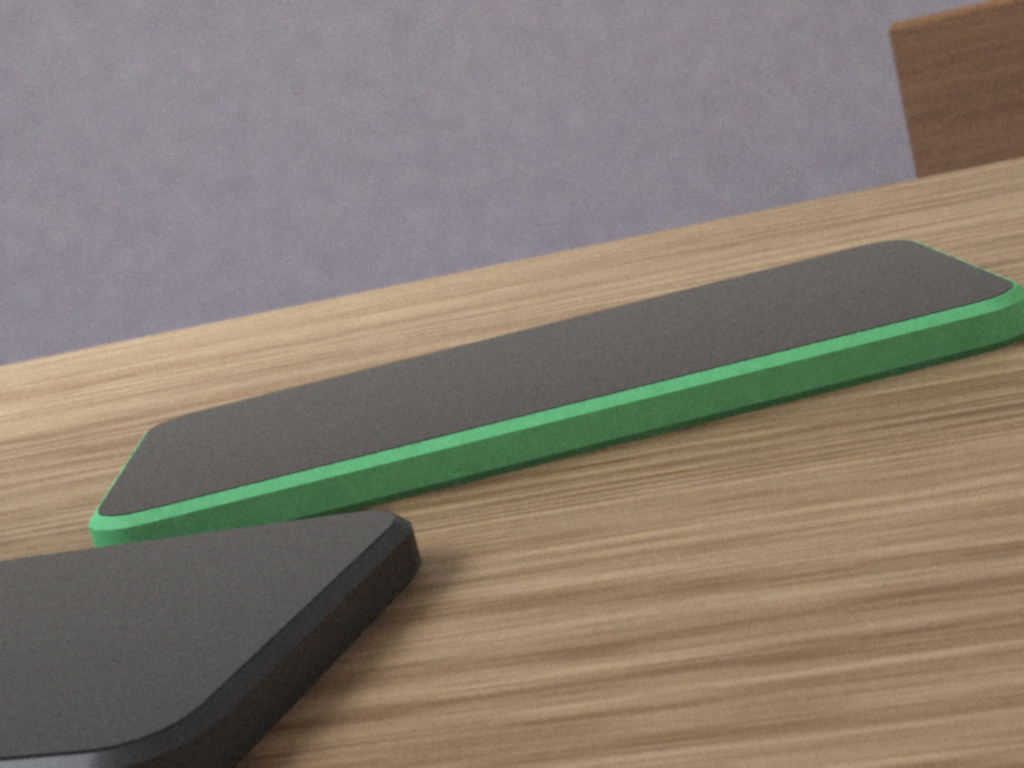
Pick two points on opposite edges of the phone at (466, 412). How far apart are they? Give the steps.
Actual span: about 15.0 cm
Edges: (99, 505), (1006, 278)
Span in pixels = sqrt((1006 - 99)^2 + (505 - 278)^2) = 935 px
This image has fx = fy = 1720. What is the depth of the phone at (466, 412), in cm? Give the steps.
Distance = focal length * actual span / span in pixels = 1720 * 15.0 / 935 = 27.6 cm
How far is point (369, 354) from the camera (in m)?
0.396
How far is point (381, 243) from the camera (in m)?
3.904
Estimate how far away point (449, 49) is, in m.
3.914
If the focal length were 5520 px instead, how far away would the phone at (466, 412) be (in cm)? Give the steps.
Distance = focal length * actual span / span in pixels = 5520 * 15.0 / 935 = 88.6 cm
